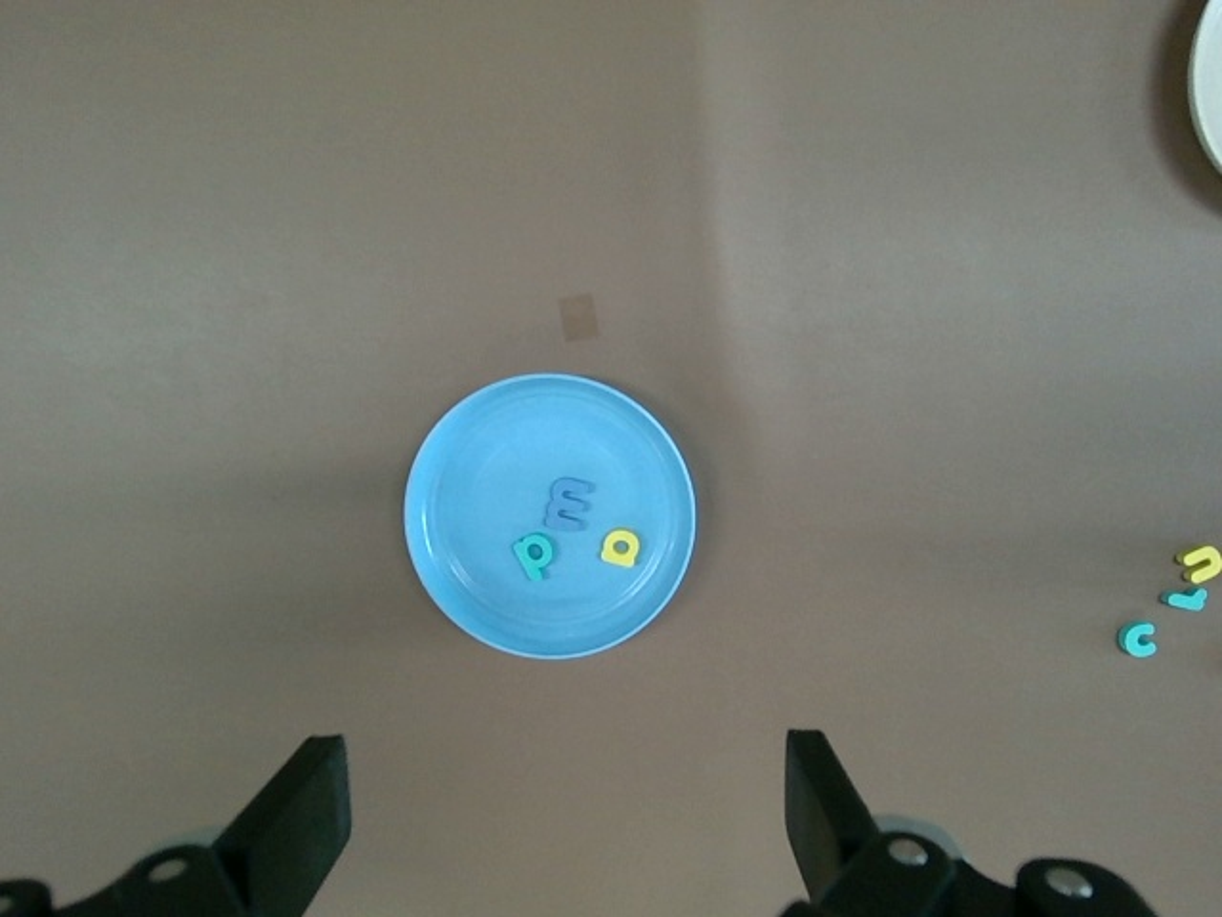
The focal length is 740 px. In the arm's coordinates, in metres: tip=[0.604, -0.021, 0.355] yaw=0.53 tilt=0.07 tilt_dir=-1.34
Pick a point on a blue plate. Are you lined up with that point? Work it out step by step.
Blue plate: pixel (548, 505)
Spot straight below the gripper: (612, 478)
Gap right in the image ≈ -0.045 m
Gap up in the image ≈ -0.018 m
Image right, in the arm's axes = (cos(yaw), sin(yaw)) = (cos(0.53), sin(0.53)) = (0.863, 0.506)
Image up, in the arm's axes = (-sin(yaw), cos(yaw)) = (-0.506, 0.863)
Move = gap right × image right + gap up × image up = -0.045 × (0.863, 0.506) + (-0.018) × (-0.506, 0.863) = (-0.030, -0.038) m
New position = tip + move = (0.604, -0.021) + (-0.030, -0.038) = (0.574, -0.059) m
Length of the move = √((-0.030)² + (-0.038)²) = 0.048 m
Lined up (within 0.02 m)? 0.048 ≥ 0.02, so no
